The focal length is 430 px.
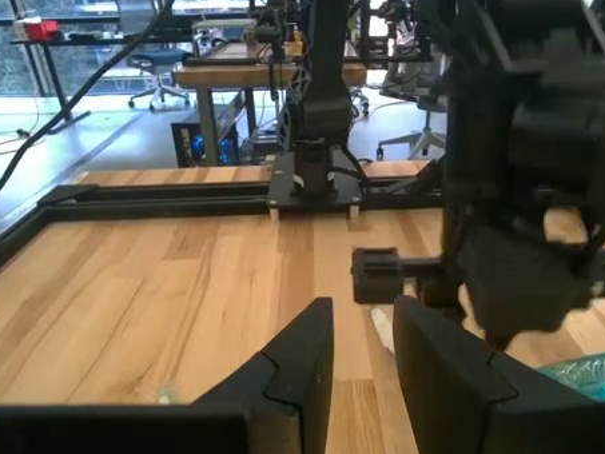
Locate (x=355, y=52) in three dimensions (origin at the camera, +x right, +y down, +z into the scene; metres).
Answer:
(0.229, -0.740, 1.832)

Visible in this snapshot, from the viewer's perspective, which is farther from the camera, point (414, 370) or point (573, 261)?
point (573, 261)

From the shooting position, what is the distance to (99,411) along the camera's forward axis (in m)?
0.036

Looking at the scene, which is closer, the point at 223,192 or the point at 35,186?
the point at 223,192

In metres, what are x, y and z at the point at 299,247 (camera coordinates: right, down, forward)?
(-0.002, 0.025, 0.515)

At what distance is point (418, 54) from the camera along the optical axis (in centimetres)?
172.2

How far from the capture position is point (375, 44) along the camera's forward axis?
219.6 centimetres

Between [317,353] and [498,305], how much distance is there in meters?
0.179

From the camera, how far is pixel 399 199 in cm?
58.4

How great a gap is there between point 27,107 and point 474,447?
5382mm

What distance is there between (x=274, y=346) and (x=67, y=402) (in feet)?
1.079

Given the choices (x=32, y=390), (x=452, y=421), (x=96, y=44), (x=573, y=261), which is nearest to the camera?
(x=452, y=421)

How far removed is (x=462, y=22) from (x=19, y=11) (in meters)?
5.180

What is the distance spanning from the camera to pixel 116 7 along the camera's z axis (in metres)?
4.134

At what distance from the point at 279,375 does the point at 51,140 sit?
445.5 cm

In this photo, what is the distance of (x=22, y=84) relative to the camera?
4447mm

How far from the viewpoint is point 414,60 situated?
5.713 ft

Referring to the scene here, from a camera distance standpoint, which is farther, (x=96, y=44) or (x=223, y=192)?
(x=96, y=44)

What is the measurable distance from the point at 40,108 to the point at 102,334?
4.927 meters

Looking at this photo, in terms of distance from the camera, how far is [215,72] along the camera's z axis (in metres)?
1.709

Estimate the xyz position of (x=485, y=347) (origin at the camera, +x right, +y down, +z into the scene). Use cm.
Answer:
(3.2, 2.1, 7.4)

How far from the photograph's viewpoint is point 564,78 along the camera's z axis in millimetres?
193

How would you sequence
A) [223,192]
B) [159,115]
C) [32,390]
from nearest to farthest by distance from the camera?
[32,390], [223,192], [159,115]
